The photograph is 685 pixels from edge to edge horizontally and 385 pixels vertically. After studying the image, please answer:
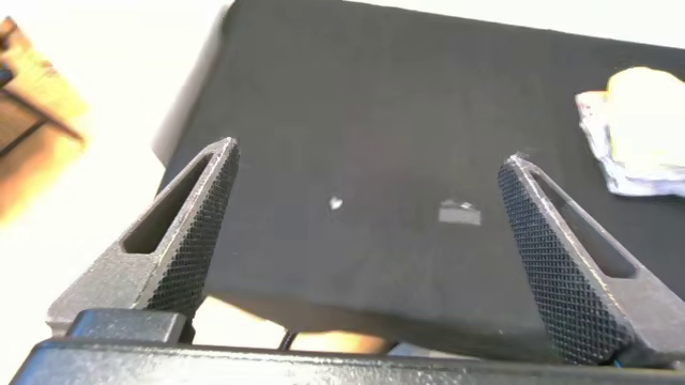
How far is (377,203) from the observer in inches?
20.12

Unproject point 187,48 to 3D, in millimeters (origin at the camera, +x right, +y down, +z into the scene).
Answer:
(-264, -254, 613)

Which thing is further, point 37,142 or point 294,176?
point 37,142

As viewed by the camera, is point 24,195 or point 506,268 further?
point 24,195

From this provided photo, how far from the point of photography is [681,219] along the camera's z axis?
0.512m

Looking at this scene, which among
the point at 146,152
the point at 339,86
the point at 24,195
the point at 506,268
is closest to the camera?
the point at 506,268

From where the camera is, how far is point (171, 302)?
80 mm

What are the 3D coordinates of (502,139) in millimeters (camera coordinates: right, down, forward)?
(280, -87, 578)

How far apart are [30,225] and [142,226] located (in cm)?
171.4

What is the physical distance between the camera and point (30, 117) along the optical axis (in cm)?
151.3

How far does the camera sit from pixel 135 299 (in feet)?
0.222

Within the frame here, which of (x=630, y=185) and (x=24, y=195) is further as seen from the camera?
(x=24, y=195)

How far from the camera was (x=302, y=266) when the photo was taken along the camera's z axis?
1.516 feet

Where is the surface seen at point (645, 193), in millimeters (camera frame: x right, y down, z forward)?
(455, 3, 502)

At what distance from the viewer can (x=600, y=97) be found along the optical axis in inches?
23.49

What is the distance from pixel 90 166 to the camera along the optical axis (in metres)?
1.502

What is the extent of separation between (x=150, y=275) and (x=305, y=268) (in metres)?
0.398

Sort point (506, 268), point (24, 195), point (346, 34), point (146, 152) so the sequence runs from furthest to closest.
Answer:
point (24, 195) → point (346, 34) → point (146, 152) → point (506, 268)

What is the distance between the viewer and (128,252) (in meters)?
0.081

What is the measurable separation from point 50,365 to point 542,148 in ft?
2.148

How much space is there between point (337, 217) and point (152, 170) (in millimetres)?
322

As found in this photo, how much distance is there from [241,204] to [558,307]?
18.06 inches

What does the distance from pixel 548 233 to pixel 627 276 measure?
0.062 ft
